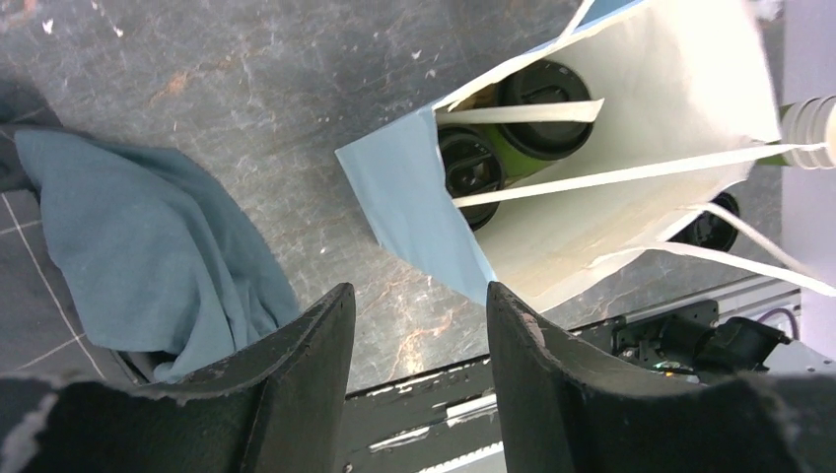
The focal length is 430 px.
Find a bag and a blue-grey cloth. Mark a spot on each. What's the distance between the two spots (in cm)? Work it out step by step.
Bag: at (683, 117), depth ≈ 30.6 cm
Blue-grey cloth: at (161, 255), depth ≈ 29.9 cm
Gap across the image ≈ 38.6 cm
Depth gap = 30.6 − 29.9 = 0.7 cm
Distance = √(gap across the image² + depth gap²) = √(38.6² + 0.7²) = 38.6 cm
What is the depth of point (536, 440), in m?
0.083
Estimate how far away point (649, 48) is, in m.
0.303
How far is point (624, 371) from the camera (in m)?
0.074
